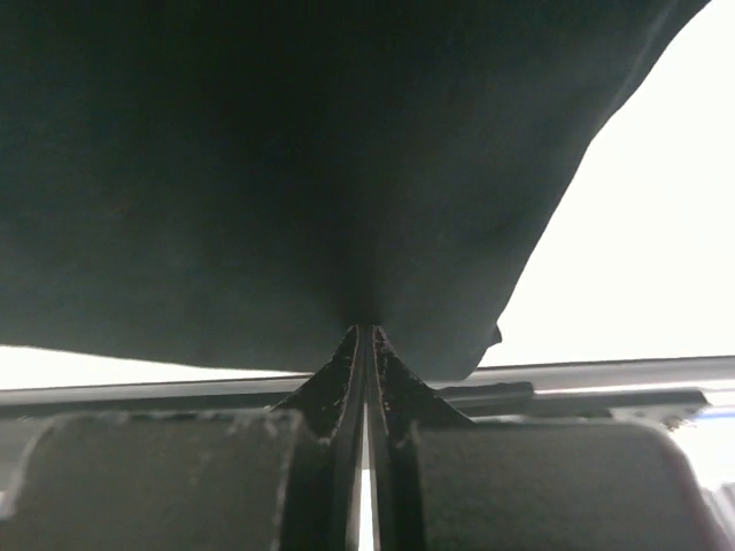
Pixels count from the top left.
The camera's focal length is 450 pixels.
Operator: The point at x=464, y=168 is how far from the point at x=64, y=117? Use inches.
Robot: 4.3 inches
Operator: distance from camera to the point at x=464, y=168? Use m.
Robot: 0.133 meters
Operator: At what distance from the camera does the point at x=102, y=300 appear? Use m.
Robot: 0.162 meters
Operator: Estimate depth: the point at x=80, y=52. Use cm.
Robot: 10.7 centimeters
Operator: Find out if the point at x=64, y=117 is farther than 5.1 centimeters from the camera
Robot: yes
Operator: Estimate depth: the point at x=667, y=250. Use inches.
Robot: 7.9 inches
